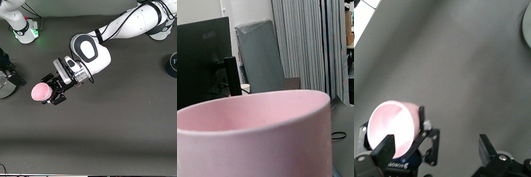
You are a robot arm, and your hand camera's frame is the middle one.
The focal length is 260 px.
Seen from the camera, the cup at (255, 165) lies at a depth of 8.5cm.
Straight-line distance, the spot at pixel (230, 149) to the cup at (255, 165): 1.0cm.
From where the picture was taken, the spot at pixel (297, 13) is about 238.1cm away.
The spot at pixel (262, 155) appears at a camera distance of 8.4cm.
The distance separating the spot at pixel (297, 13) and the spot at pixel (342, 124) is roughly 160.1cm.
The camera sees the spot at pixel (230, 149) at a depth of 8.3cm.
